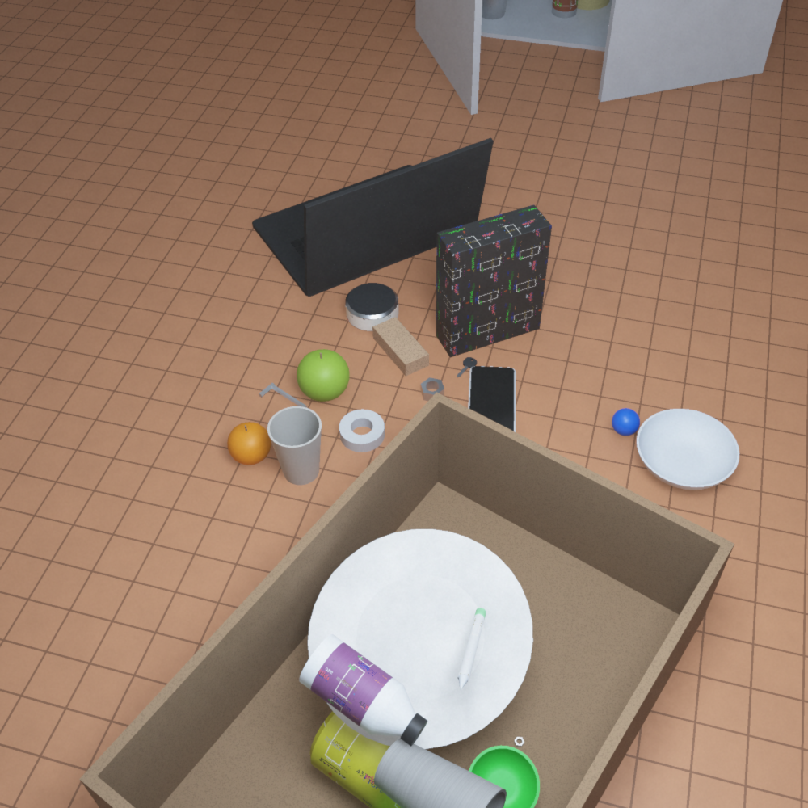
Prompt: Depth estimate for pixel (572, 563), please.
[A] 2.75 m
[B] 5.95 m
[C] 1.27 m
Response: [C] 1.27 m

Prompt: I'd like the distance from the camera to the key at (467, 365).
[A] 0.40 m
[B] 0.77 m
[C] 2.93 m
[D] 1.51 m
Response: [D] 1.51 m

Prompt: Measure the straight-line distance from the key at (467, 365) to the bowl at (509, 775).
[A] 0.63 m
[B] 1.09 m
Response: [A] 0.63 m

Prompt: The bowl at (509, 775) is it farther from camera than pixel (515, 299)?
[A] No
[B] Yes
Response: [A] No

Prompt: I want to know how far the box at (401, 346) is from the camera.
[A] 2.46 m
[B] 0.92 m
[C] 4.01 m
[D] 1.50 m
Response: [D] 1.50 m

